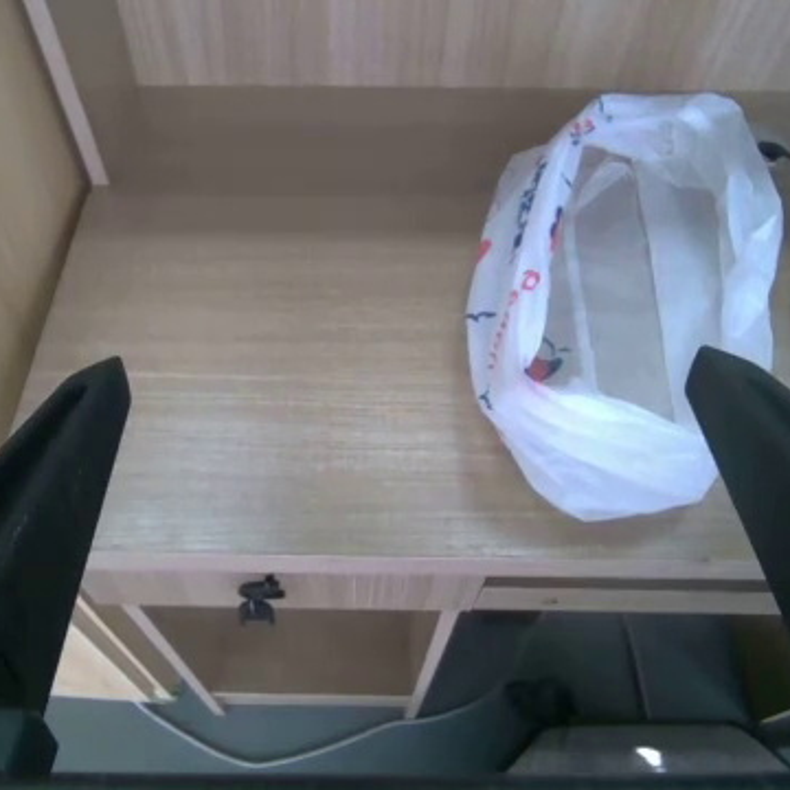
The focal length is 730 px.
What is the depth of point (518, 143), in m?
0.65
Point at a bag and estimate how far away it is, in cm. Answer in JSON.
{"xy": [633, 227], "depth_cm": 57.7}
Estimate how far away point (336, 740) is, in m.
1.03
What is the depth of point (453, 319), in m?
0.53
